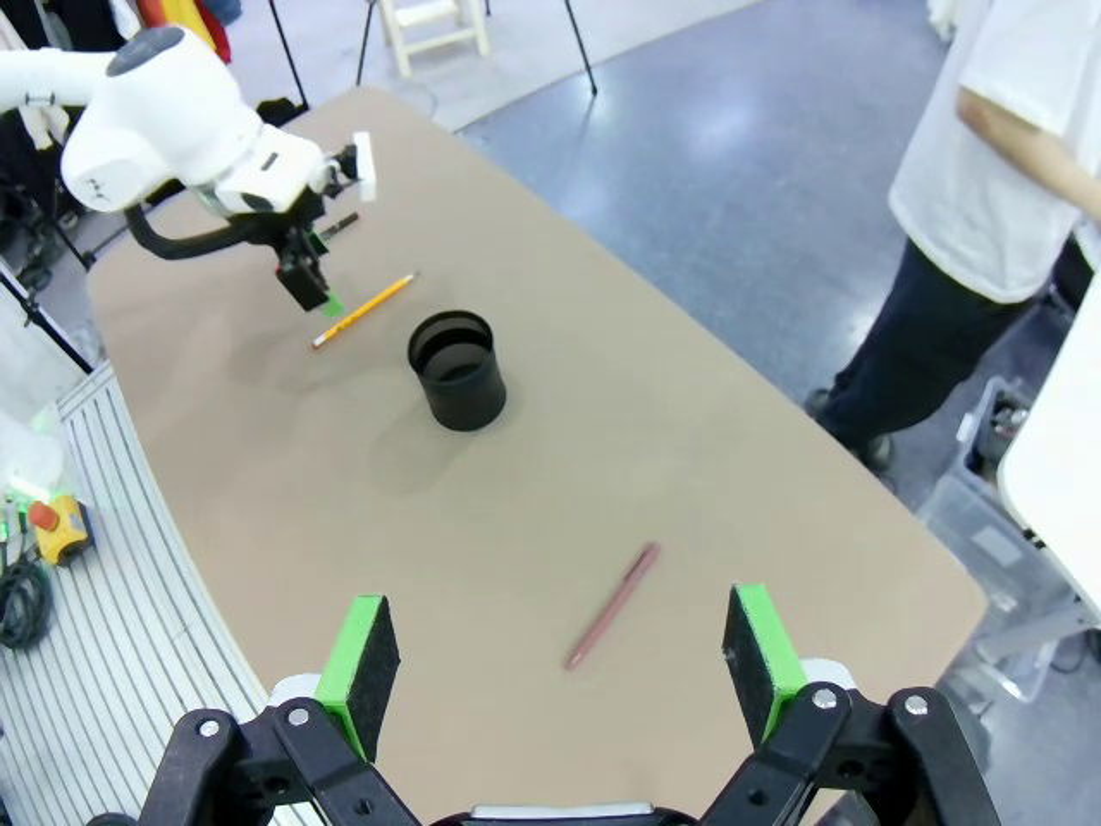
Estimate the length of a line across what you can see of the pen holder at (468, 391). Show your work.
Real size ≈ 12.2 cm
Edge pixels: (442, 312), (470, 431)
Size in pixels = sqrt((470 - 442)^2 + (431 - 312)^2) = 122 px
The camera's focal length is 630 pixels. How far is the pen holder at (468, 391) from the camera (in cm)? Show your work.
Distance = focal length * real size / size in pixels = 630 * 12.2 / 122 = 63.0 cm
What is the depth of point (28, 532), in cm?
71.4
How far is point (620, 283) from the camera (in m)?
0.715
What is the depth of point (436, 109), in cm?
242.7
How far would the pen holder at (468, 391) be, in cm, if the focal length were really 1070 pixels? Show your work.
Distance = focal length * real size / size in pixels = 1070 * 12.2 / 122 = 107.0 cm
